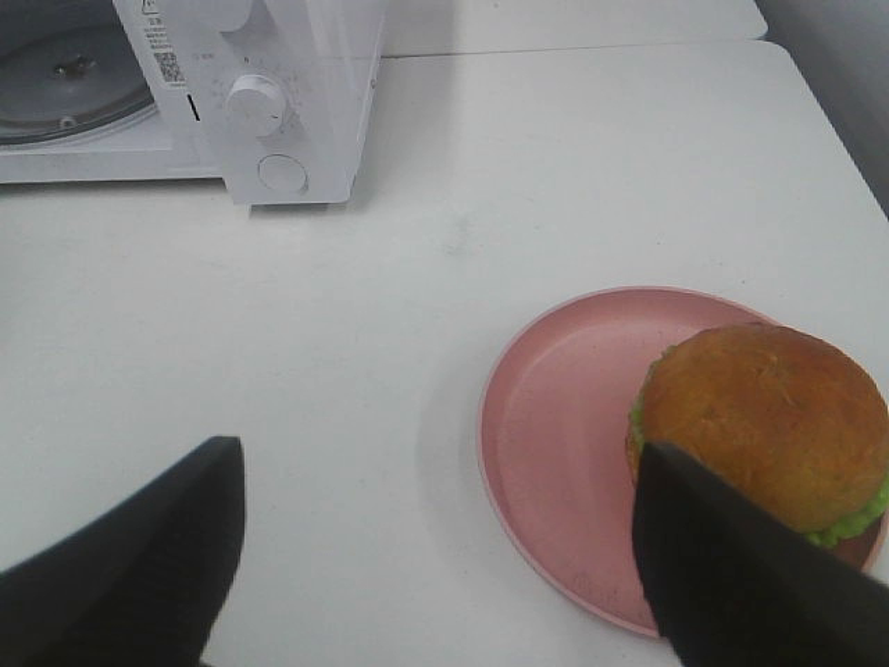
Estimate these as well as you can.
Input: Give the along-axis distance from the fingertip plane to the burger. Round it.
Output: 14 cm.
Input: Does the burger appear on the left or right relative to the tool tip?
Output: Right.
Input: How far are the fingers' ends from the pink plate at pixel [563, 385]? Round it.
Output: 30 cm.
